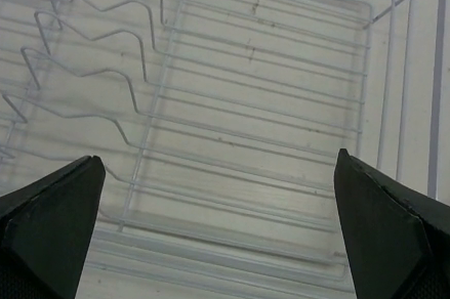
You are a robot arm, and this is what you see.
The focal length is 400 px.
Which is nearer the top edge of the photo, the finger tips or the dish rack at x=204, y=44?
The dish rack at x=204, y=44 is nearer the top of the photo than the finger tips.
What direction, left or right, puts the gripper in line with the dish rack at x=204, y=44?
For the dish rack at x=204, y=44, it's left.
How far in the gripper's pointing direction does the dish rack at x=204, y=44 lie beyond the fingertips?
0.239 m in the pointing direction.
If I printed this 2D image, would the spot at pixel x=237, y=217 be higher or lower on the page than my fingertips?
In the 2D image, the spot at pixel x=237, y=217 appears lower than the fingertips.
